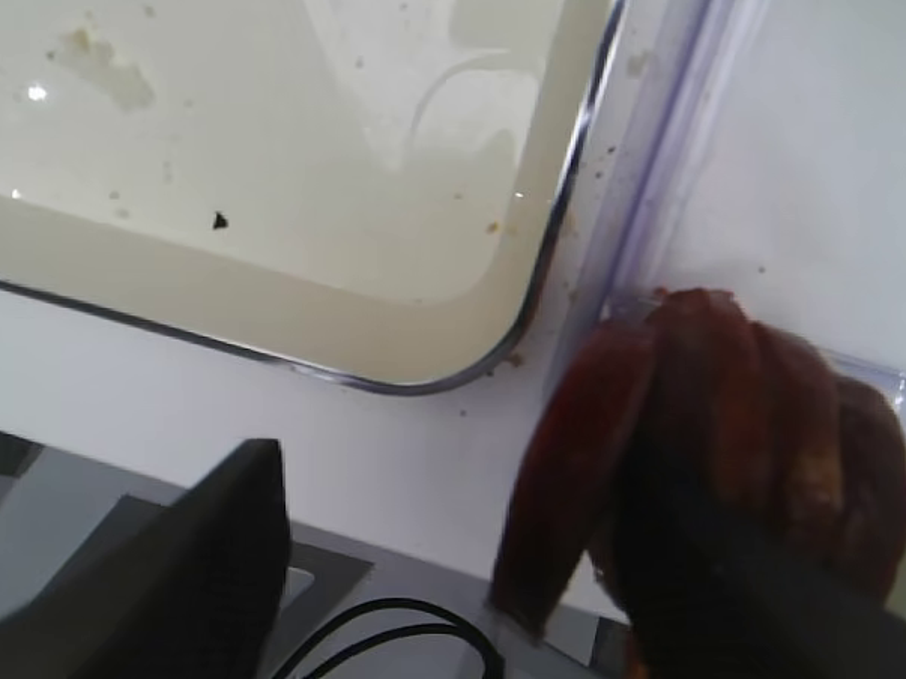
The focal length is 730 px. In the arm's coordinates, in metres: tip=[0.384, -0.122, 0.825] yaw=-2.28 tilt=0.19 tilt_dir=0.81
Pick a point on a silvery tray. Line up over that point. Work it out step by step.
Silvery tray: pixel (271, 319)
Where the gripper would land: (483, 393)
Gap right in the image ≈ -0.049 m
Gap up in the image ≈ 0.009 m
Image right, in the arm's axes = (cos(yaw), sin(yaw)) = (cos(-2.28), sin(-2.28)) = (-0.651, -0.759)
Image up, in the arm's axes = (-sin(yaw), cos(yaw)) = (0.759, -0.651)
Move = gap right × image right + gap up × image up = -0.049 × (-0.651, -0.759) + 0.009 × (0.759, -0.651) = (0.039, 0.031) m
New position = tip + move = (0.384, -0.122) + (0.039, 0.031) = (0.423, -0.091) m
Length of the move = √(0.039² + 0.031²) = 0.050 m
Already lined up (within 0.02 m)? 0.050 ≥ 0.02, so no
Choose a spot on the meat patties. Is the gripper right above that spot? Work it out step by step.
Meat patties: pixel (720, 439)
Where the gripper would land: (483, 393)
Gap right in the image ≈ 0.038 m
Gap up in the image ≈ 0.018 m (measured in the arm's xy plane; from this camera angle, the point appears below the landing spot)
Image right, in the arm's axes = (cos(yaw), sin(yaw)) = (cos(-2.28), sin(-2.28)) = (-0.651, -0.759)
Image up, in the arm's axes = (-sin(yaw), cos(yaw)) = (0.759, -0.651)
Move = gap right × image right + gap up × image up = 0.038 × (-0.651, -0.759) + 0.018 × (0.759, -0.651) = (-0.011, -0.041) m
New position = tip + move = (0.384, -0.122) + (-0.011, -0.041) = (0.373, -0.163) m
Length of the move = √((-0.011)² + (-0.041)²) = 0.042 m
Lined up (within 0.02 m)? 0.042 ≥ 0.02, so no
